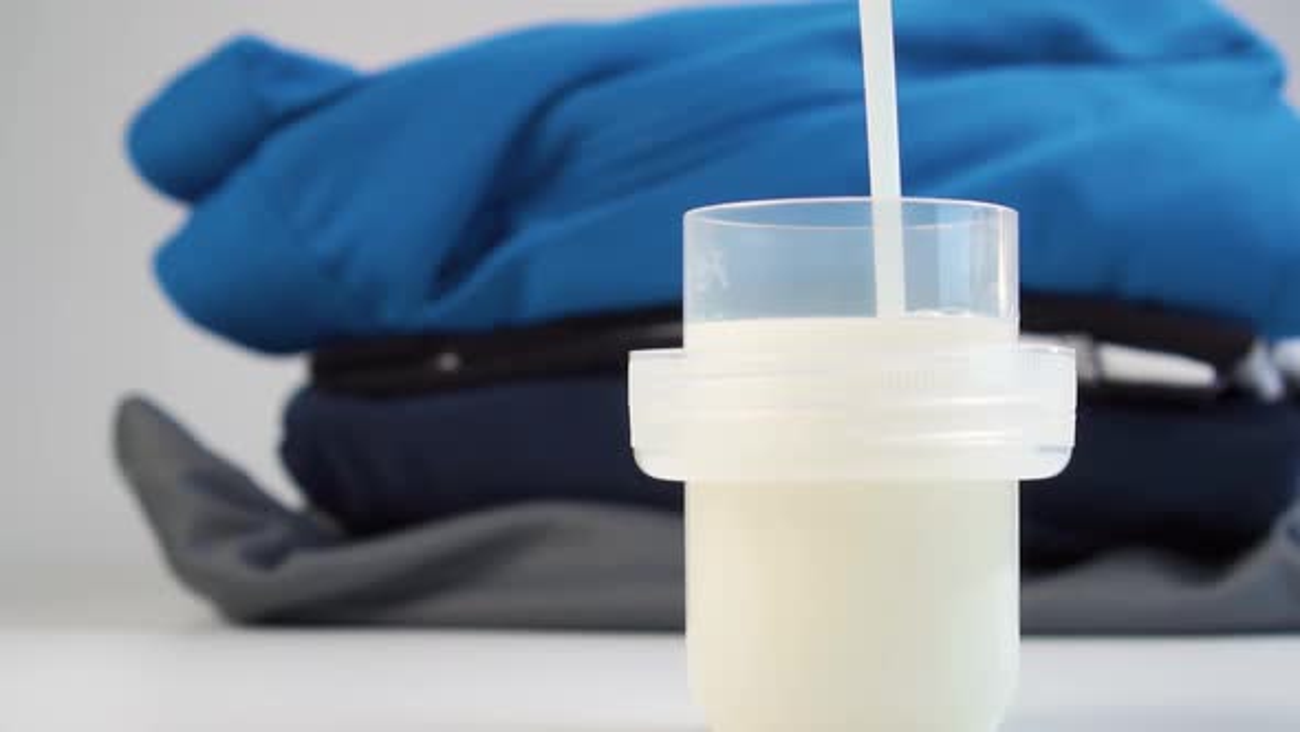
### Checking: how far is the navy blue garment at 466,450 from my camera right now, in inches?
23.5 inches, roughly.

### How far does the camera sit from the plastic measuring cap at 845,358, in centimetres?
Approximately 39.3 centimetres.

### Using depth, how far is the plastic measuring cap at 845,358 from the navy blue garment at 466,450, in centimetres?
The distance is about 21.7 centimetres.

